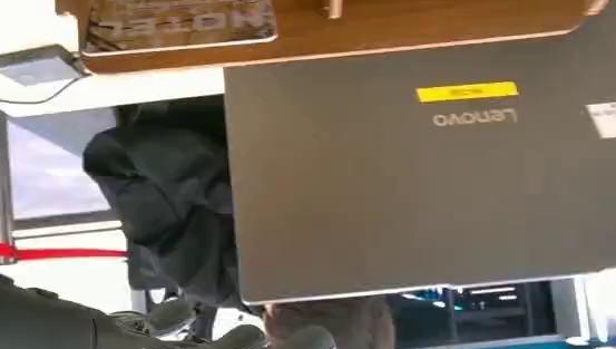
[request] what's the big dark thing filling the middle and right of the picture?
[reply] it's the lid of a lenovo laptop.
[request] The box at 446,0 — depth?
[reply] 19.9 centimetres.
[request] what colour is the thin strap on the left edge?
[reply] it's bright red.
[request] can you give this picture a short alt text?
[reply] an upside-down view of a desk by a window, with a computer and a wooden surface on it.
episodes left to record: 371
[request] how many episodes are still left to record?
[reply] 371 episodes
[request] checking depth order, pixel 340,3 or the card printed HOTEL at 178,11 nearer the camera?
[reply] The card printed HOTEL at 178,11.
